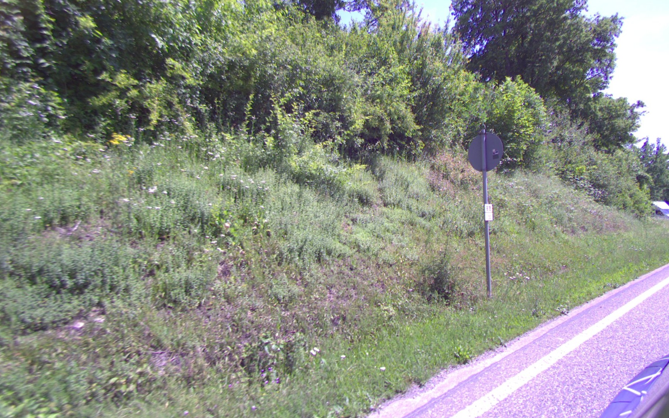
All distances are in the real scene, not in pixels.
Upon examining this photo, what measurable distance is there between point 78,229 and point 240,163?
272 cm

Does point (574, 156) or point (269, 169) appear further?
point (574, 156)

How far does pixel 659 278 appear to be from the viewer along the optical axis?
303 inches

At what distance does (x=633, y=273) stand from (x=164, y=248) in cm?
924

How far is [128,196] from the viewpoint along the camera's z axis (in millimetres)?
3880

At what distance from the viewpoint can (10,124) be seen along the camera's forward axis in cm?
402

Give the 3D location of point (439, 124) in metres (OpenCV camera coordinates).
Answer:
(3.17, -2.47, 11.26)

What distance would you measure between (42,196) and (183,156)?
69.5 inches

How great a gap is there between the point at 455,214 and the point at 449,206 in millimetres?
449

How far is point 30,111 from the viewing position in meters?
4.66

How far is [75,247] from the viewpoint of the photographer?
11.2 feet

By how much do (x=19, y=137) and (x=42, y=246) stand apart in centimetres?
203

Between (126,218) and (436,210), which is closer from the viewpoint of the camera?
(126,218)

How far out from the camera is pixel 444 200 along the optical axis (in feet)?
27.9

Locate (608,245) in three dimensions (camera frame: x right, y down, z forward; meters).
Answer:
(8.23, 1.06, 11.21)

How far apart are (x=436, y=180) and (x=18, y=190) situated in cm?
781

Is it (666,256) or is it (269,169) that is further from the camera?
(666,256)

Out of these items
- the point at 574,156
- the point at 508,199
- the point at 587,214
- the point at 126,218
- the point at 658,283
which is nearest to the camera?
the point at 126,218

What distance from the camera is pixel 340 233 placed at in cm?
570

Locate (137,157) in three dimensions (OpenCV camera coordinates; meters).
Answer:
(-2.59, -0.65, 4.90)

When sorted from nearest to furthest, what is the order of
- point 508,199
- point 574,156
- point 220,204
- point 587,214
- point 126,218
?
point 126,218
point 220,204
point 508,199
point 587,214
point 574,156

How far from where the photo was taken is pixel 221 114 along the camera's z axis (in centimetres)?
685

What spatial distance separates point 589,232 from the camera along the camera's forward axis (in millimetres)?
11931
